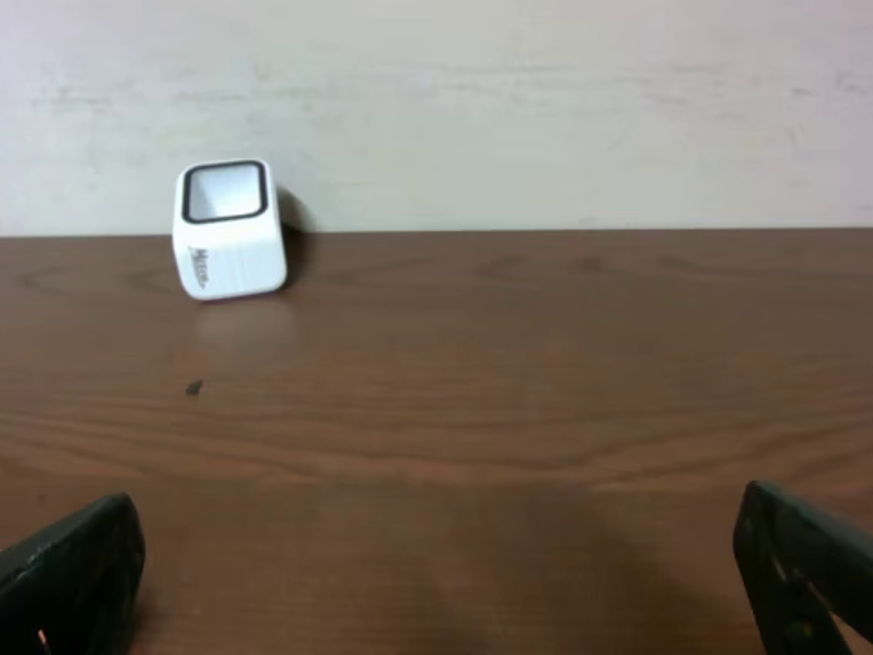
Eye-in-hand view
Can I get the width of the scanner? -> 8.7cm
